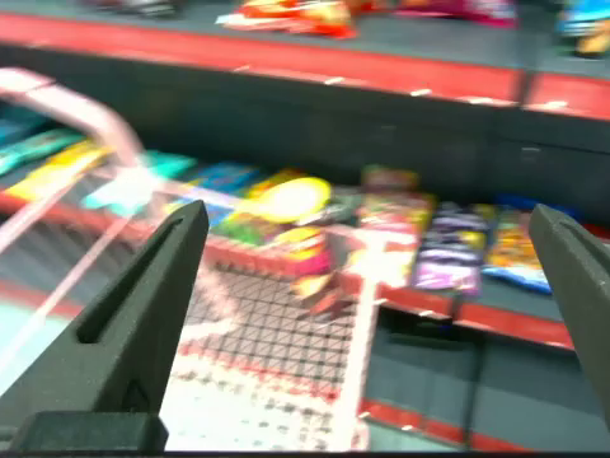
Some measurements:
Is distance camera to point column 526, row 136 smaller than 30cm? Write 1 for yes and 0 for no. 0
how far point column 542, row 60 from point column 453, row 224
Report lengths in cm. approx. 41.8cm
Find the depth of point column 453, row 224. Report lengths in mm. approx. 843mm
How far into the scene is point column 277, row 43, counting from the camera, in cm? approx. 57.4cm
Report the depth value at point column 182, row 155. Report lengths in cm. approx. 120.1cm
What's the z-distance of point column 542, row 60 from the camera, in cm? approx. 47.3cm
